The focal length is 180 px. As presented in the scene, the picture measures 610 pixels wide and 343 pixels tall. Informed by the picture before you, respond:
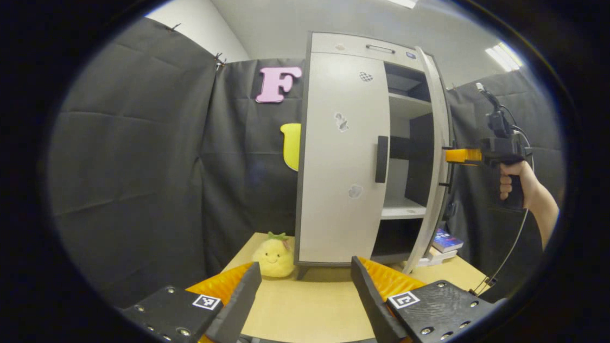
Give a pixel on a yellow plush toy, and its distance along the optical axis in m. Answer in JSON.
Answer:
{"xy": [272, 256], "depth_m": 0.623}

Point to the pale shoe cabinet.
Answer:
[362,43]

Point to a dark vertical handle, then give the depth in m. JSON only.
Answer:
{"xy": [382, 159], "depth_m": 0.475}

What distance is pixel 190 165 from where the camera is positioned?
0.842 m

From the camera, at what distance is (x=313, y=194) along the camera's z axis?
0.531 metres

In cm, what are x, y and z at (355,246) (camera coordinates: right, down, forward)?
(18.5, 30.8, 55.6)

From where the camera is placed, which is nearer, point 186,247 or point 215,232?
point 186,247

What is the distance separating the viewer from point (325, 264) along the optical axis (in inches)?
22.40

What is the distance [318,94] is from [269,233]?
2.325 feet

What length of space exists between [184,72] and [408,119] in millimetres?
1271

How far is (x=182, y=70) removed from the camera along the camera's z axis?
64.3 cm

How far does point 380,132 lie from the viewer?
499mm

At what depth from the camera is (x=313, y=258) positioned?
56.9 centimetres

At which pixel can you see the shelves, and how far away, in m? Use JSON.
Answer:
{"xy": [404, 213], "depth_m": 0.557}

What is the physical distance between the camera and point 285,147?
0.988m

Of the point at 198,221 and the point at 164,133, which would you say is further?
the point at 198,221

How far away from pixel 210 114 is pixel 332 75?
850 mm

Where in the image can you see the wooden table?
(305, 317)

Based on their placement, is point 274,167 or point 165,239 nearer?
point 165,239

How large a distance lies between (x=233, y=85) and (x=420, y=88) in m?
1.098

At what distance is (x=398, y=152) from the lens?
759 mm

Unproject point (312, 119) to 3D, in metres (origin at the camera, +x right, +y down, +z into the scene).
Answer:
(0.024, -0.176, 0.498)
